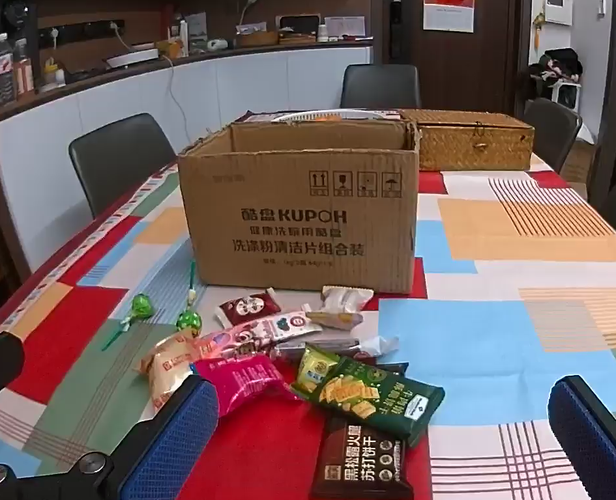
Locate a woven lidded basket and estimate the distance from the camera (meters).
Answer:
(476, 139), 0.688 meters

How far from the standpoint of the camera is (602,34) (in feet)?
4.745

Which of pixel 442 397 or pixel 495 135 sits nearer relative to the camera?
pixel 442 397

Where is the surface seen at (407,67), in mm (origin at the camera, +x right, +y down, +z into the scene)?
(456, -906, 1794)

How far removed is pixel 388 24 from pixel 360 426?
100.50 inches

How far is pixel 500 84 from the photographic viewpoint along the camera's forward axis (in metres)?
2.288

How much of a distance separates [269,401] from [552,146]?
86.3cm

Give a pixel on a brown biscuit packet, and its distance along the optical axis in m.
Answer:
[362, 461], 0.223 m

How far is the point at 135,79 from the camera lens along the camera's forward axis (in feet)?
4.746

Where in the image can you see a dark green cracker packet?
(379, 396)

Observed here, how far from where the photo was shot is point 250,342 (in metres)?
0.333

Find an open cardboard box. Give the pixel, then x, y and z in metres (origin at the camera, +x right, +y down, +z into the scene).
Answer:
[307, 214], at (-0.001, -0.032, 0.367)

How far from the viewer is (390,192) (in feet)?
1.109

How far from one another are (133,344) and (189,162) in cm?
18.4

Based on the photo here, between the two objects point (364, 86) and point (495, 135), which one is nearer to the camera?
point (495, 135)

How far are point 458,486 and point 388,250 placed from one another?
8.66 inches

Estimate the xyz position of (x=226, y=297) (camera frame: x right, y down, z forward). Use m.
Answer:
(-0.088, 0.050, 0.424)

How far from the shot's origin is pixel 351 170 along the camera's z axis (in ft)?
1.103

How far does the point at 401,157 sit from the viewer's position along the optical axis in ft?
1.054

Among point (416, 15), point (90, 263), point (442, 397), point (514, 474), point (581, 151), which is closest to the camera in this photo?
point (514, 474)

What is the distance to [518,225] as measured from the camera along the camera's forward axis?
1.673 ft

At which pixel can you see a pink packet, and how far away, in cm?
(248, 383), 27.4 cm
